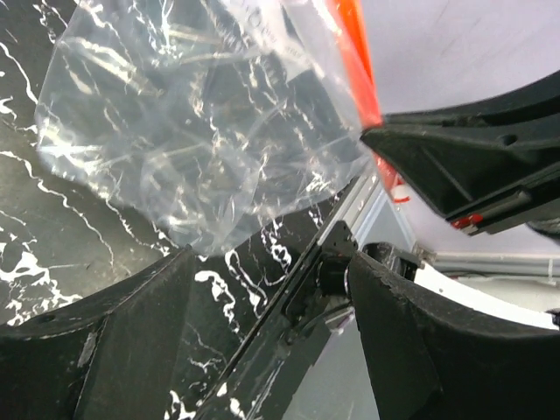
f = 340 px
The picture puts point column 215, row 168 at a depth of 42.4 centimeters.
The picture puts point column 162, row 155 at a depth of 37.8 centimeters.
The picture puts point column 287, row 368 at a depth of 48.6 centimeters.
